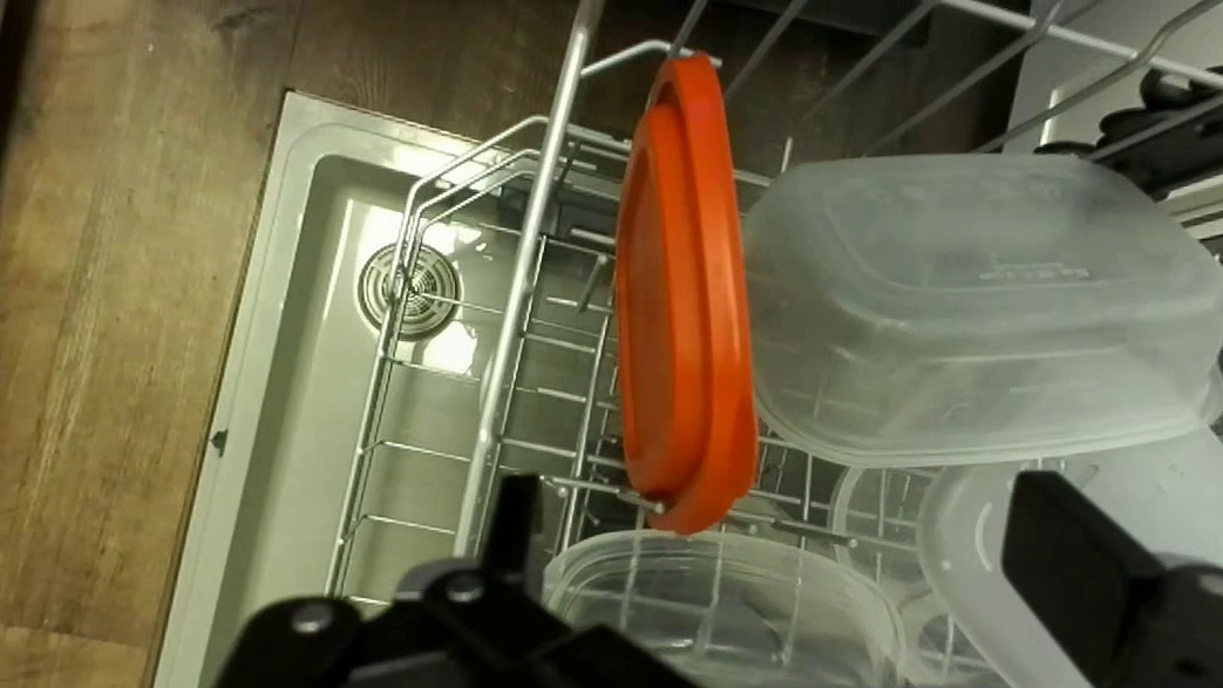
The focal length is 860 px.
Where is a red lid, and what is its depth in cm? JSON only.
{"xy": [685, 306], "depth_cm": 25.3}
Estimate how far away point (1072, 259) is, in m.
0.334
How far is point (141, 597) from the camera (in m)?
0.890
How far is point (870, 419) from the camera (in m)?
0.320
